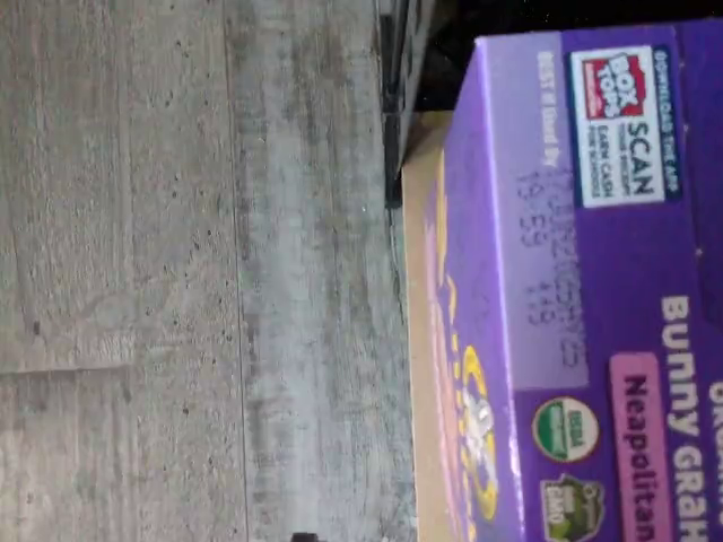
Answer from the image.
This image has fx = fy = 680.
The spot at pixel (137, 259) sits 378 millimeters from the camera.
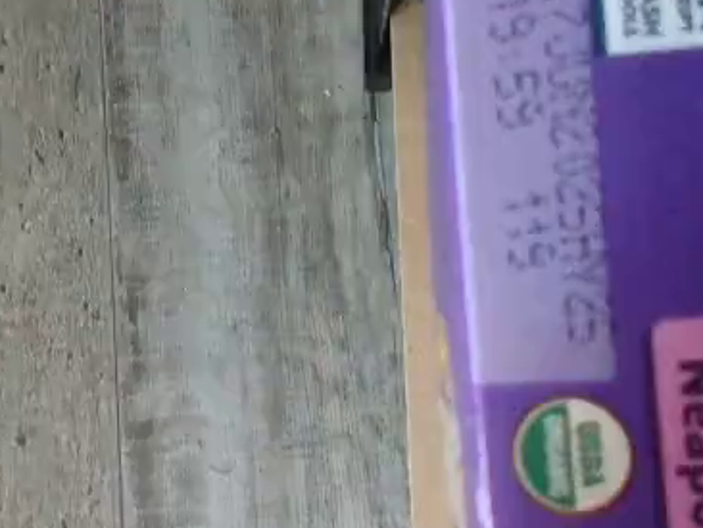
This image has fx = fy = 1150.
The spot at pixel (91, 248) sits 372 millimeters from the camera.
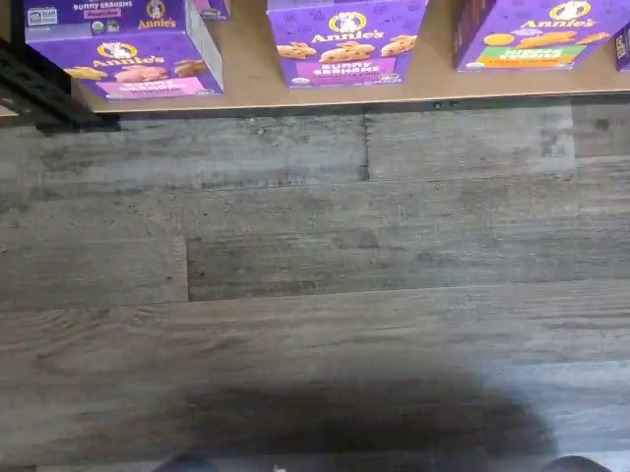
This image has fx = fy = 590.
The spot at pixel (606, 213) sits 756 millimeters from the camera.
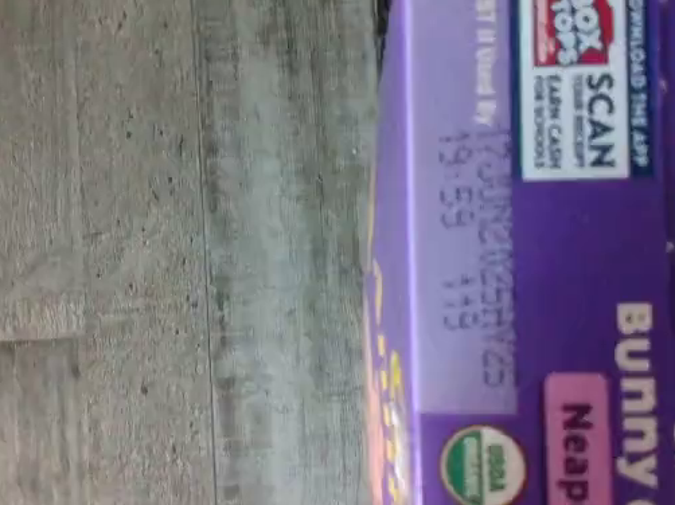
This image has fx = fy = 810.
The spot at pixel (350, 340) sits 376 millimeters from the camera.
